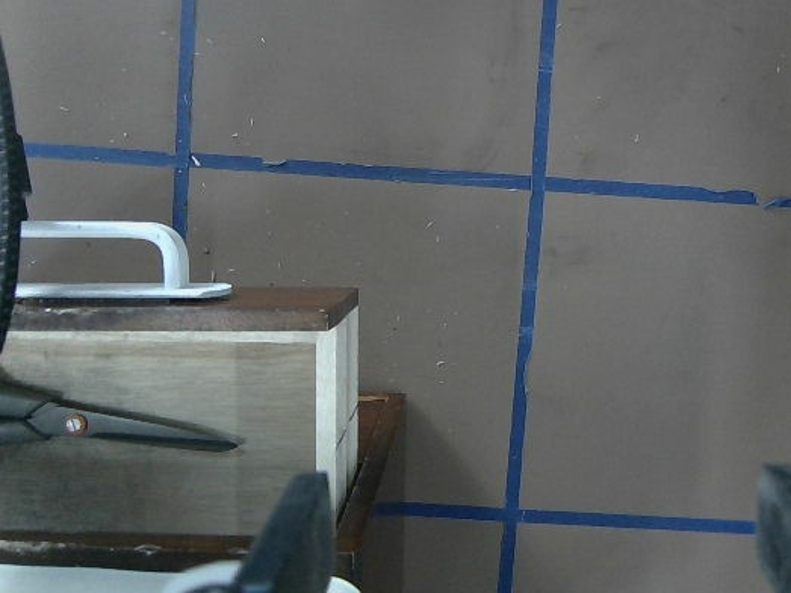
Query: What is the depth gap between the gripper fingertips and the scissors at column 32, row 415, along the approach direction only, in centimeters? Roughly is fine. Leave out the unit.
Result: 15
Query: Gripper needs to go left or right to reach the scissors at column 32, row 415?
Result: left
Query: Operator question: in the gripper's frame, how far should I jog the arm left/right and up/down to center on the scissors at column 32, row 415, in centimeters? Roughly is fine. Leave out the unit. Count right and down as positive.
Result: -22, 4
